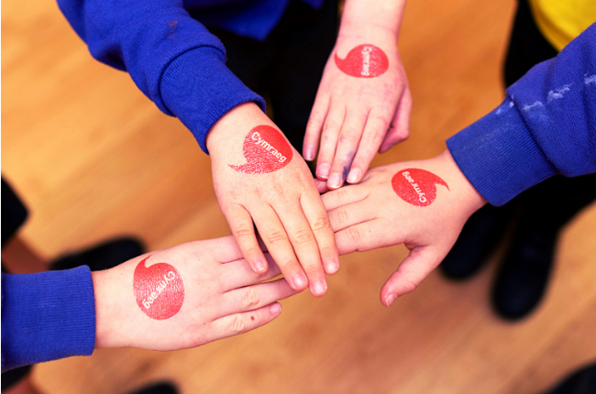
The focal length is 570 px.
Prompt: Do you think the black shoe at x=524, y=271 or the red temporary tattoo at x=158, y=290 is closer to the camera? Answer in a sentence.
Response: Of the red temporary tattoo at x=158, y=290 and the black shoe at x=524, y=271, the one nearer the lens is the red temporary tattoo.

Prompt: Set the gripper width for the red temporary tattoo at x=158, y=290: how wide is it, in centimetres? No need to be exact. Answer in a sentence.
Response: Side to side, the width of the red temporary tattoo at x=158, y=290 is about 4 centimetres.

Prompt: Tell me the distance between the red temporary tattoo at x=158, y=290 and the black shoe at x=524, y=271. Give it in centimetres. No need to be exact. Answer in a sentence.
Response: A straight line from the red temporary tattoo at x=158, y=290 to the black shoe at x=524, y=271 would be 47 centimetres long.

